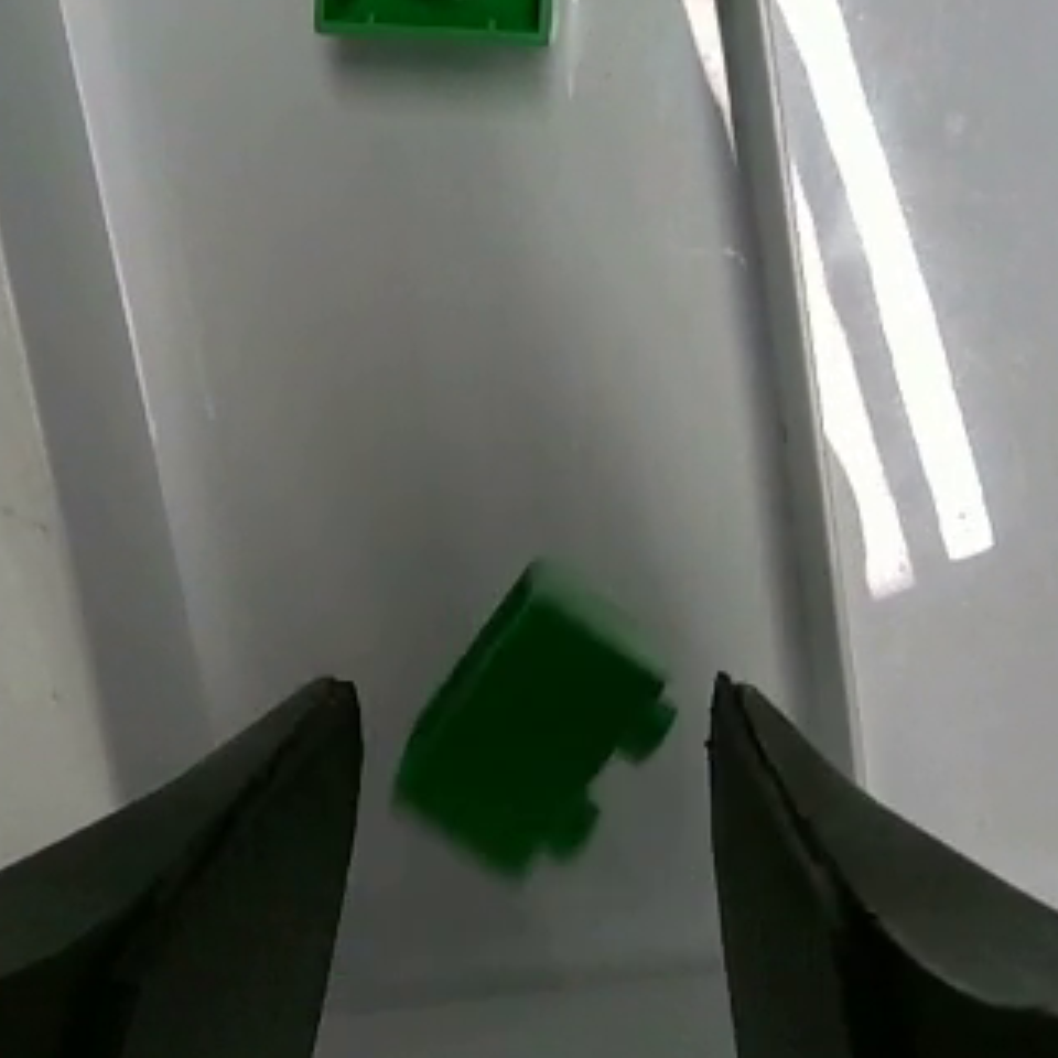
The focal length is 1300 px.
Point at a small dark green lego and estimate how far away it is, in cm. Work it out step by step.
Position in the image: (553, 695)
Edge pixels: (453, 669), (598, 773)
Apparent size = sqrt((598 - 453)^2 + (773 - 669)^2) = 178 px
Physical size ≈ 2.6 cm
Distance = focal length * physical size / apparent size = 1300 * 2.6 / 178 = 19.0 cm
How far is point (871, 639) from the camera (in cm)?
20.4
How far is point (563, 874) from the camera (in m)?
0.214
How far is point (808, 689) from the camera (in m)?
0.207
